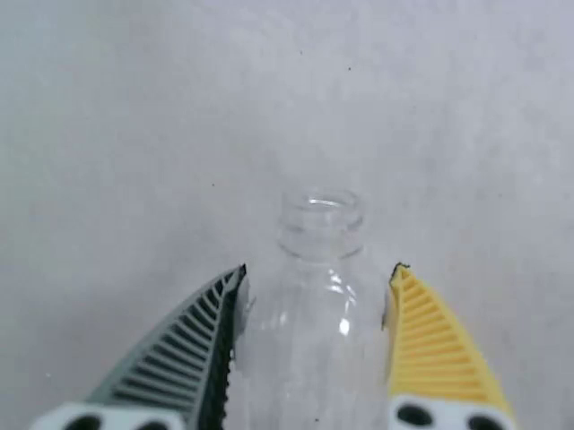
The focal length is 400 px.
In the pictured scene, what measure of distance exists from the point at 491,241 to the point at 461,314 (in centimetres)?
2.9

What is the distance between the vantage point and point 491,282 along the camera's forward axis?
149 mm

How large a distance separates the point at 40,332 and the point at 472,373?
168 millimetres

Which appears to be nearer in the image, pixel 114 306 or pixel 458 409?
pixel 458 409

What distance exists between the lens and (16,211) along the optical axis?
0.175 meters

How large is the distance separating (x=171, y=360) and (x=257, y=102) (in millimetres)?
106

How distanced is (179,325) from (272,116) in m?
0.092

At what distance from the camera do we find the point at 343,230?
0.147 metres

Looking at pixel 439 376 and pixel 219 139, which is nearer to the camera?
pixel 439 376

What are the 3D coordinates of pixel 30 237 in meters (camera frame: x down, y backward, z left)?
(0.009, -0.174, 0.110)

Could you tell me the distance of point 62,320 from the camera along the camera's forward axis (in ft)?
0.563

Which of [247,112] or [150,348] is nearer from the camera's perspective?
[150,348]

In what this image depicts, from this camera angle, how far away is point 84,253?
0.171 metres

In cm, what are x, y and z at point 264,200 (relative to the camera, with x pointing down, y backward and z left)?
(-0.6, -16.1, 1.0)

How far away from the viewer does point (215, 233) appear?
162 mm

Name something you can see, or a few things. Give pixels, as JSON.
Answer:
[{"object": "uncapped bottle", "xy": [309, 331]}, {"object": "table", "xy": [108, 107]}]

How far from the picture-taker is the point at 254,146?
16.1 centimetres

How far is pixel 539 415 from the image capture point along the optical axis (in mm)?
145
